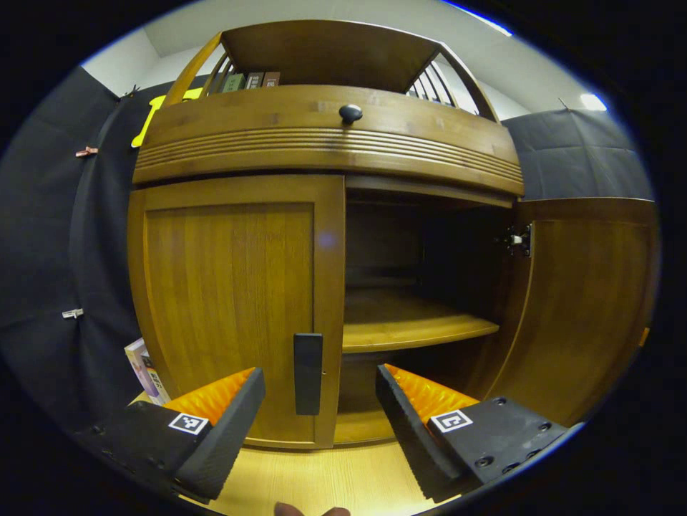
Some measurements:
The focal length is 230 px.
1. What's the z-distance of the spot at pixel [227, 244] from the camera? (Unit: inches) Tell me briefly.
Approximately 9.1 in.
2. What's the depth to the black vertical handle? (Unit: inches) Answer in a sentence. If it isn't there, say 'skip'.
The depth is 9.0 in.
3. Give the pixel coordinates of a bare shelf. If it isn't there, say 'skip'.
[412, 326]
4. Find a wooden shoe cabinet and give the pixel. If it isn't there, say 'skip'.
[262, 140]
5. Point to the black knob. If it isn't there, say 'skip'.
[351, 112]
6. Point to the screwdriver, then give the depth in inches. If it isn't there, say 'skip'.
skip
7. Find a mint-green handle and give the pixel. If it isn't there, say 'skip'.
skip
